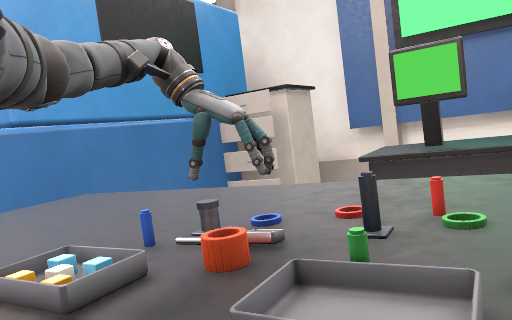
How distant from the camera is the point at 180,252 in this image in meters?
0.645

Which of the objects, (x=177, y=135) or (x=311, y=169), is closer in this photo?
(x=177, y=135)

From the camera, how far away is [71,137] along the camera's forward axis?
286.8 cm

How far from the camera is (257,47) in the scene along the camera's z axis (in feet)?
21.289

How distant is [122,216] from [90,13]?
2.629m

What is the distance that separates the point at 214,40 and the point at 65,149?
2319mm

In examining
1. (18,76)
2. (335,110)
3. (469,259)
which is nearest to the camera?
(18,76)

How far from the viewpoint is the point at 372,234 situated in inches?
23.04

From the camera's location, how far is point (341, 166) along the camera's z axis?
19.633ft

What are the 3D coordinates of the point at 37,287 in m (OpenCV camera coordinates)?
(-0.253, 0.148, 0.465)

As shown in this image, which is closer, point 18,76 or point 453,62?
point 18,76

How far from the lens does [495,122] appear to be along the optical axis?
495.8cm

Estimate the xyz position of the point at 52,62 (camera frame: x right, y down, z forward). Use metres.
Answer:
(-0.207, -0.099, 0.408)

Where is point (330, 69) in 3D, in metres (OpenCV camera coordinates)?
(1.100, -1.337, 5.926)

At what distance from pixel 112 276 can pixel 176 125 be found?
11.187 feet

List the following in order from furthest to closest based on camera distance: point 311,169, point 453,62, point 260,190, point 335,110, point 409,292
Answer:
point 335,110 → point 311,169 → point 453,62 → point 260,190 → point 409,292

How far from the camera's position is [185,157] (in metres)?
3.902

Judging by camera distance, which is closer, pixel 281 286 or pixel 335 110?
pixel 281 286

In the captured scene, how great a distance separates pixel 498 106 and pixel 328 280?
204.11 inches

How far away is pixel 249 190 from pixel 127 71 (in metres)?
0.737

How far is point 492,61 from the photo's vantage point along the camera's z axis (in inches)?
185.04

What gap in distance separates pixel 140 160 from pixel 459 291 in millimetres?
3268

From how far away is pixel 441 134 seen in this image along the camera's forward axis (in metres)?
2.890
